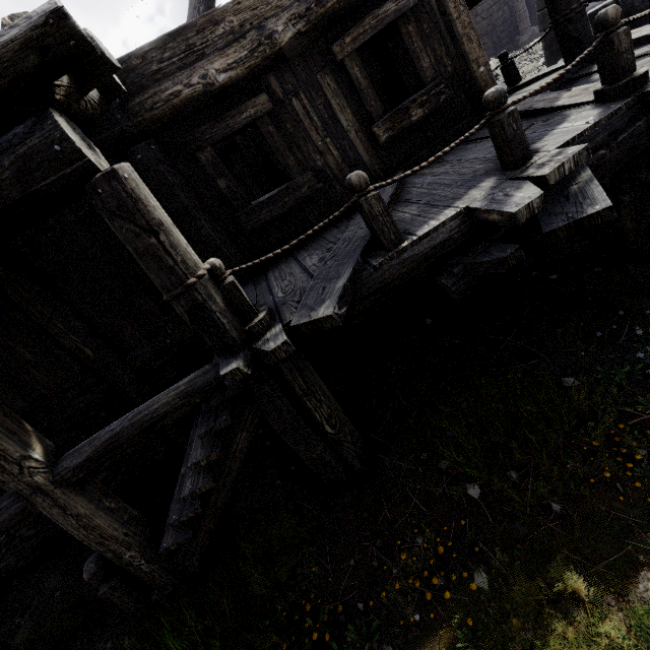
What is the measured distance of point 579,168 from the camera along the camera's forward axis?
3170mm

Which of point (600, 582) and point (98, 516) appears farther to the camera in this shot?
point (98, 516)

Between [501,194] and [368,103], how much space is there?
2.85 meters

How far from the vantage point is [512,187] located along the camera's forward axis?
9.78 feet

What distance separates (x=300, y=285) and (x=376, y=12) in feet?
12.8

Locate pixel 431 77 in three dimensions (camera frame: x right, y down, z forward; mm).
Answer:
(1570, -3659, 4809)

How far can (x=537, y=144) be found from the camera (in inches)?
137

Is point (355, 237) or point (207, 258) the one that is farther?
point (207, 258)

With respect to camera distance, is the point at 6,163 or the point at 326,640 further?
the point at 326,640

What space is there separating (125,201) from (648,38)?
23.5 feet

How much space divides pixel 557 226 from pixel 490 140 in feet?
7.71

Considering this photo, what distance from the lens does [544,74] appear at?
634 centimetres

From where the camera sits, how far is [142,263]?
278 centimetres

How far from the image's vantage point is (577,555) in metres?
2.40

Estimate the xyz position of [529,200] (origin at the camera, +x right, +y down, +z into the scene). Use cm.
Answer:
(166, -101, 264)

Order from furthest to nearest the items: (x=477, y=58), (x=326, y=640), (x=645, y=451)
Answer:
(x=477, y=58) → (x=326, y=640) → (x=645, y=451)

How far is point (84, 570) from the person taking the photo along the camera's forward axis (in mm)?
3594

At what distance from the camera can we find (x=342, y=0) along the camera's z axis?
4230 mm

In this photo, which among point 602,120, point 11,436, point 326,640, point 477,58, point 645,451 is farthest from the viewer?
point 477,58

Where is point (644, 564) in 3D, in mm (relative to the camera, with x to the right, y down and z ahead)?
(2110, 1580, 2146)

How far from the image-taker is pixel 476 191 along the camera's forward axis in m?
3.27

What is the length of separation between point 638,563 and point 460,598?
1233mm

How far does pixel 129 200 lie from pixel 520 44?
27474 mm
